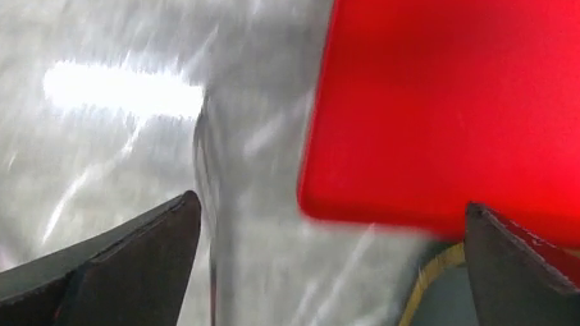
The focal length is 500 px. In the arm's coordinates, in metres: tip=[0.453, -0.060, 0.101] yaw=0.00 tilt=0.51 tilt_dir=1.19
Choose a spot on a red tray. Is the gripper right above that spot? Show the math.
Red tray: pixel (547, 3)
Spot straight below the gripper: (301, 117)
Error right in the image: about 0.108 m
Error up in the image: about 0.049 m
Image right, in the arm's axes = (cos(yaw), sin(yaw)) = (cos(0.00), sin(0.00)) = (1.000, 0.000)
Image up, in the arm's axes = (-sin(yaw), cos(yaw)) = (0.000, 1.000)
Move = error right * image right + error up * image up = 0.108 * (1.000, 0.000) + 0.049 * (0.000, 1.000) = (0.108, 0.049) m
New position = tip + move = (0.453, -0.060) + (0.108, 0.049) = (0.561, -0.011) m
Distance to move = sqrt(0.108^2 + 0.049^2) = 0.119 m
Lined up (within 0.02 m)? 0.119 >= 0.02, so no
